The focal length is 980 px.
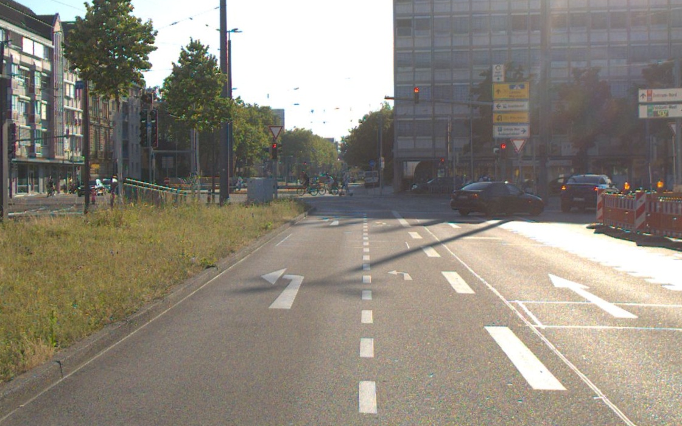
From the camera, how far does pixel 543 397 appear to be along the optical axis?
7.05 m

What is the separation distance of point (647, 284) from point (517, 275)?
202 cm

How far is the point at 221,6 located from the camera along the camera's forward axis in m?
39.3

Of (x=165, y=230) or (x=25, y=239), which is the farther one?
(x=165, y=230)

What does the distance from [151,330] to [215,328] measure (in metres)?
0.63

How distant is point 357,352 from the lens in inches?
344

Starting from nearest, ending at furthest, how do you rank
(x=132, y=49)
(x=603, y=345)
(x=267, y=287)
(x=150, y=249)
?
(x=603, y=345) < (x=267, y=287) < (x=150, y=249) < (x=132, y=49)

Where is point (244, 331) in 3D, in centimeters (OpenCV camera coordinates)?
(-96, 112, 975)

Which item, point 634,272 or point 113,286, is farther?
point 634,272

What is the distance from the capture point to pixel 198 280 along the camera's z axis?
13300mm

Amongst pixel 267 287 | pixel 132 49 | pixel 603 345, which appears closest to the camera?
pixel 603 345

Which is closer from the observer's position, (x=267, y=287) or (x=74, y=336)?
(x=74, y=336)

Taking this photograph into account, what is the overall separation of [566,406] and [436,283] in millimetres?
7619

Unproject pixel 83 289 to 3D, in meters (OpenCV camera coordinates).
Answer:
(-2.99, 0.85, 11.36)

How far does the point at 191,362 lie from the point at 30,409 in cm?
183

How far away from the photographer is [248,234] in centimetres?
2282

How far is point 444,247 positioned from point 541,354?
41.9ft

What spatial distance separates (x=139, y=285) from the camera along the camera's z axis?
10.8 meters

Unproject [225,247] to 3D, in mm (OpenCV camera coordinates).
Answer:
(-2115, 599, 17957)

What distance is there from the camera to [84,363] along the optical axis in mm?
7760

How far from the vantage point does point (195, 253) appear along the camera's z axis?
51.3 ft

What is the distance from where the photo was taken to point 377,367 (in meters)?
8.03

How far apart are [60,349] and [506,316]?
5.20 metres
